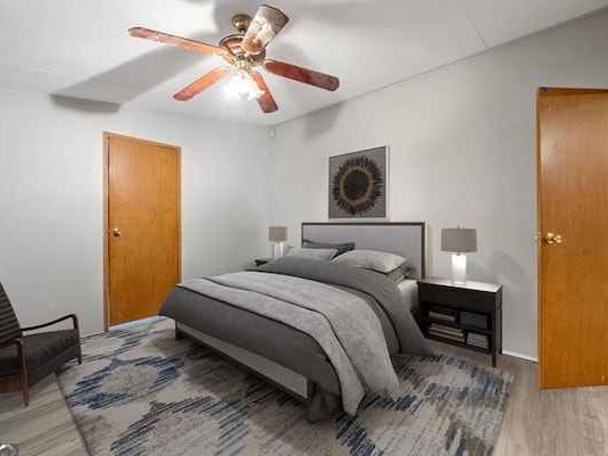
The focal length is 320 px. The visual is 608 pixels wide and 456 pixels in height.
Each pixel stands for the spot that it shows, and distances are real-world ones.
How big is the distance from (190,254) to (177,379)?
2137 millimetres

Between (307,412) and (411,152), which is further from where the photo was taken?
(411,152)

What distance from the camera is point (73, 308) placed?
3581 mm

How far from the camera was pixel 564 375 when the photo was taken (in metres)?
2.21

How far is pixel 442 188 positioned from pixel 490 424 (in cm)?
208

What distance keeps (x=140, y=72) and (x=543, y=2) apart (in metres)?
3.32

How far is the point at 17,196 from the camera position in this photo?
3.28 metres

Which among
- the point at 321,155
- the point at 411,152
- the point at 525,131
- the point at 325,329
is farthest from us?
the point at 321,155

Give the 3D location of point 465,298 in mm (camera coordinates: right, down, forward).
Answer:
(1361, 592, 2674)

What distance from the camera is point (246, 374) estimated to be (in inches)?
101

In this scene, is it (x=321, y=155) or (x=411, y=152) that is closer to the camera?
(x=411, y=152)

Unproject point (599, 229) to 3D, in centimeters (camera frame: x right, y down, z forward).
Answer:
(205, 1, 217)

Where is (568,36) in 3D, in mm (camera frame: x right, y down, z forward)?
(2079, -1497, 2454)

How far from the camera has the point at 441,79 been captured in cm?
316

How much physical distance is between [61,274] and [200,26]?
2939mm

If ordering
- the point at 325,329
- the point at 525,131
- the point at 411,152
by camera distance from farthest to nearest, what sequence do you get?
the point at 411,152 → the point at 525,131 → the point at 325,329

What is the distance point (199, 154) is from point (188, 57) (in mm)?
1757

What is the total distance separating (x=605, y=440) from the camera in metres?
1.71

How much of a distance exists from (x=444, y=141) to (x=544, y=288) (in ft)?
5.31

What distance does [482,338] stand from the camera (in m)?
2.68

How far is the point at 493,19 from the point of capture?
2.37 m

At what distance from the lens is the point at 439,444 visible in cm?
173

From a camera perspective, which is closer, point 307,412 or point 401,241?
point 307,412
